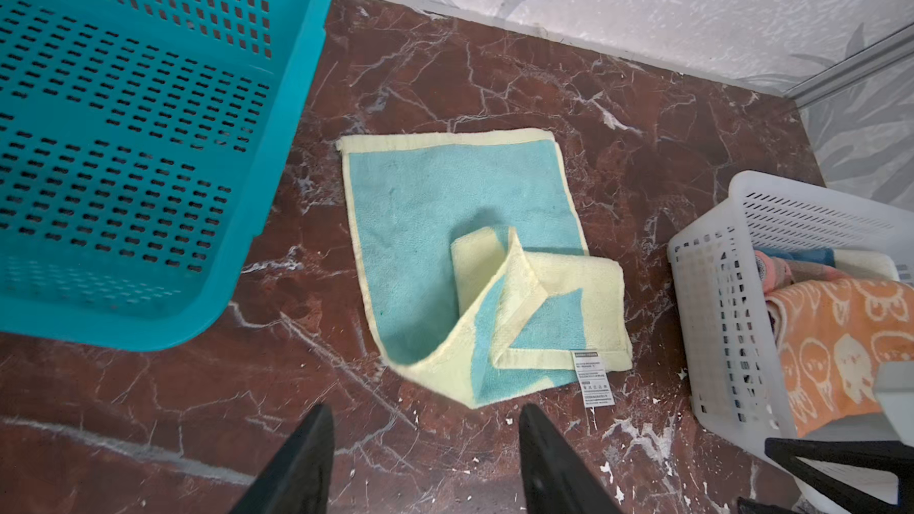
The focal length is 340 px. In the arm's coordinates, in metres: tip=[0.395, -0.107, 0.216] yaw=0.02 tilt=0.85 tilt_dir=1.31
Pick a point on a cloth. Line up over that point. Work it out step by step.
Cloth: at (478, 322)
Where the gripper would land: (346, 384)
Gap right in the image ≈ 0.099 m
Gap up in the image ≈ 0.044 m
Image right, in the arm's axes = (cos(yaw), sin(yaw)) = (cos(0.02), sin(0.02)) = (1.000, 0.020)
Image up, in the arm's axes = (-sin(yaw), cos(yaw)) = (-0.020, 1.000)
Move = gap right × image right + gap up × image up = 0.099 × (1.000, 0.020) + 0.044 × (-0.020, 1.000) = (0.098, 0.046) m
Target = tip + move = (0.395, -0.107) + (0.098, 0.046) = (0.493, -0.061) m
Distance to move = √(0.098² + 0.046²) = 0.108 m
Lined up before moving (within 0.02 m)? 0.108 ≥ 0.02, so no
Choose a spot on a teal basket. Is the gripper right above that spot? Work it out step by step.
Teal basket: at (131, 46)
Where the gripper would land: (346, 384)
Gap right in the image ≈ -0.199 m
Gap up in the image ≈ 0.251 m
Image right, in the arm's axes = (cos(yaw), sin(yaw)) = (cos(0.02), sin(0.02)) = (1.000, 0.020)
Image up, in the arm's axes = (-sin(yaw), cos(yaw)) = (-0.020, 1.000)
Move = gap right × image right + gap up × image up = -0.199 × (1.000, 0.020) + 0.251 × (-0.020, 1.000) = (-0.204, 0.247) m
Target = tip + move = (0.395, -0.107) + (-0.204, 0.247) = (0.191, 0.140) m
Distance to move = √((-0.204)² + 0.247²) = 0.320 m
Lined up (within 0.02 m)? 0.320 ≥ 0.02, so no
